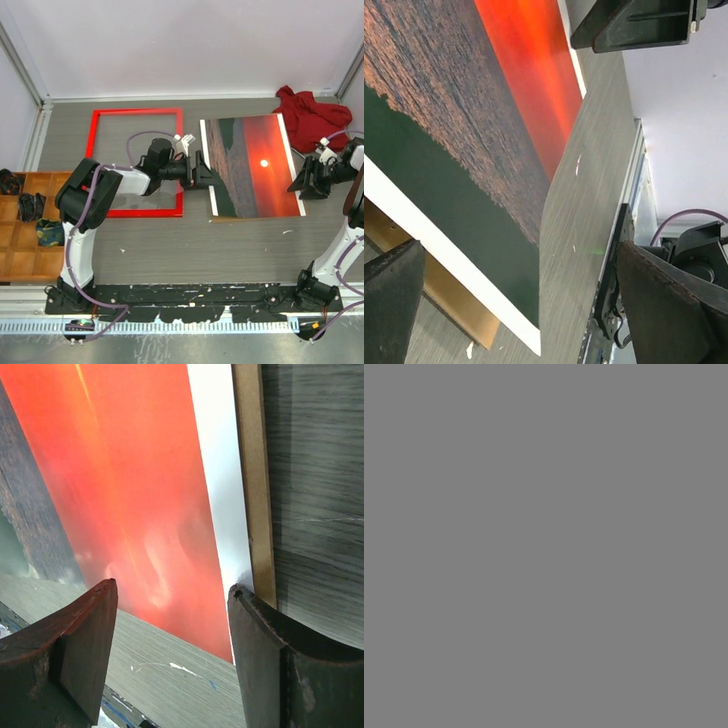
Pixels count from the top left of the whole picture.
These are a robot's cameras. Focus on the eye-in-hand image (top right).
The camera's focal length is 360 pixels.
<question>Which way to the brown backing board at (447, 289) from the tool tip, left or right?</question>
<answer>Left.</answer>
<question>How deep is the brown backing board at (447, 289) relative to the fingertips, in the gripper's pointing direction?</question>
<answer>10 millimetres.</answer>
